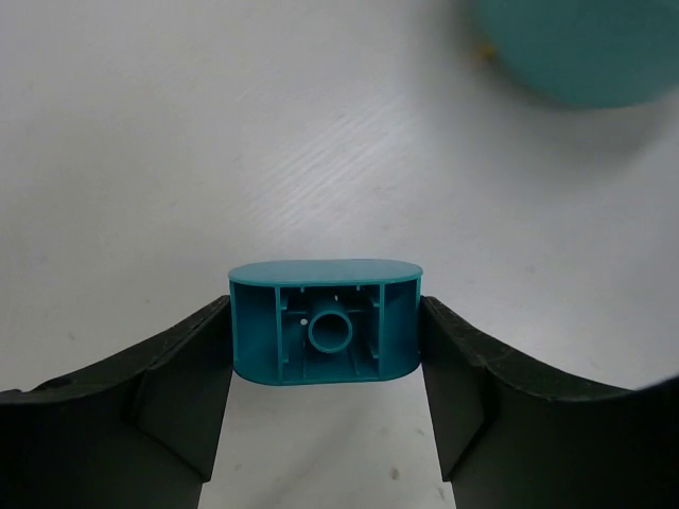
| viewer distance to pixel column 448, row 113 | 9 in |
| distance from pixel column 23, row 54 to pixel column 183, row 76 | 3 in |
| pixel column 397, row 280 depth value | 5 in |
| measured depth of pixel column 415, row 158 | 9 in |
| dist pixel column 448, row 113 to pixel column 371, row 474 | 8 in |
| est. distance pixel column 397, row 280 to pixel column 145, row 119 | 7 in |
